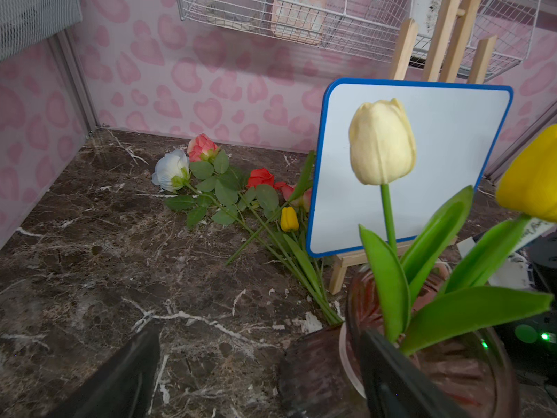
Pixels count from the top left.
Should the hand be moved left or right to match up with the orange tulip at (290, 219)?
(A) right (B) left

A

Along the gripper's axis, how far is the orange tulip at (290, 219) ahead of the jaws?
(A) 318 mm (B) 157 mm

A

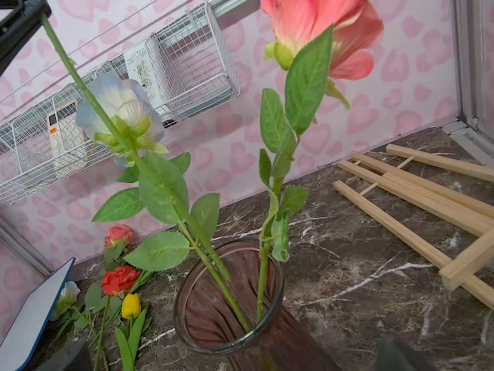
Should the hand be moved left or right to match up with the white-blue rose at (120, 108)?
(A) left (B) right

A

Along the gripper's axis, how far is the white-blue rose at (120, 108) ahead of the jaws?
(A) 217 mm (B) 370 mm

A

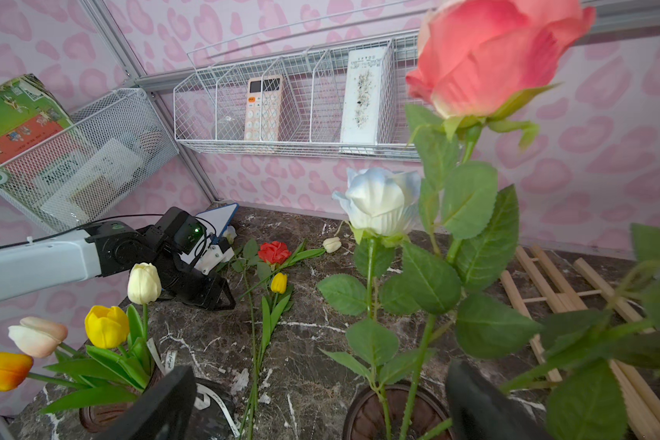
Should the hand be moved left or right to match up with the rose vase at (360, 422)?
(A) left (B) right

B

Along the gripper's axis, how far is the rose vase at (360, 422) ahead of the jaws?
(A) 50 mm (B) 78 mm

B

